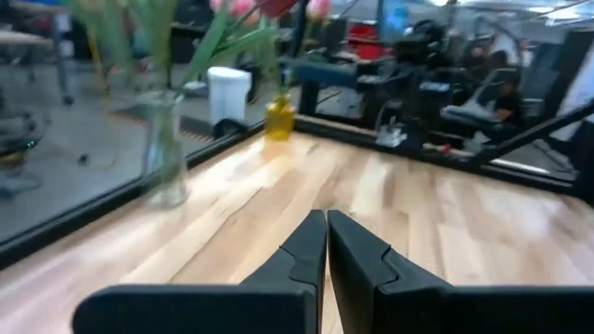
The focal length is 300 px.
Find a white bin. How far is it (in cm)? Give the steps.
Location: (229, 80)
Edges: (209, 96), (246, 93)
Apparent span = sqrt((246 - 209)**2 + (96 - 93)**2) = 37 px
Physical span ~ 43.1 cm
Depth = focal length * physical span / apparent span = 300 * 43.1 / 37 = 349.5 cm
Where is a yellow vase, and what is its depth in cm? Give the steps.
Location: (279, 124)
Edges: (265, 117), (293, 117)
Apparent span = 293 - 265 = 28 px
Physical span ~ 6.5 cm
Depth = focal length * physical span / apparent span = 300 * 6.5 / 28 = 69.6 cm
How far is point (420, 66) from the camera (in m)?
0.545
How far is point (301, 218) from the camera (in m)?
0.419
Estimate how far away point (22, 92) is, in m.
3.341
